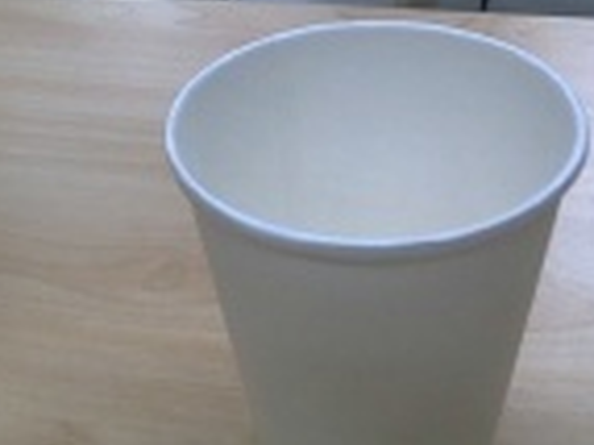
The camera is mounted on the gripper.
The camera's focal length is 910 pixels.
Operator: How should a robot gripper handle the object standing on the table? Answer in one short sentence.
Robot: Grip it gently by the sides so that its thin wall isn't crushed.
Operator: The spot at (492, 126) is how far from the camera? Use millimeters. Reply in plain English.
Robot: Somewhere near 186 millimetres.
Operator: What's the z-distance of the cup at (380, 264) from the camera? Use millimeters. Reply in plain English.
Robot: It's about 138 millimetres away.
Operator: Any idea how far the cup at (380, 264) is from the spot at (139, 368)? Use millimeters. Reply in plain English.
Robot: I get 120 millimetres.
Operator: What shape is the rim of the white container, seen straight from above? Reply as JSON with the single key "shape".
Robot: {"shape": "circle"}
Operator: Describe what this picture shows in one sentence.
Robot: A plain white cup, seen from above at an angle, stands upright on a light wood-grain surface.
